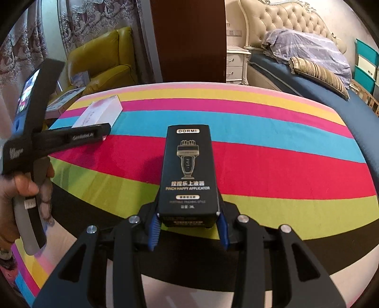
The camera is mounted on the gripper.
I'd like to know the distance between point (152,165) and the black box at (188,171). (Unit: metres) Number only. 0.071
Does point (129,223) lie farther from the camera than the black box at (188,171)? No
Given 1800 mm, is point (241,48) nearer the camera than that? Yes
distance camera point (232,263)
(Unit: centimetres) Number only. 8.8
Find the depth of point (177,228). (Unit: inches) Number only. 4.5
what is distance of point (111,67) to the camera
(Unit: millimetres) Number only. 1041
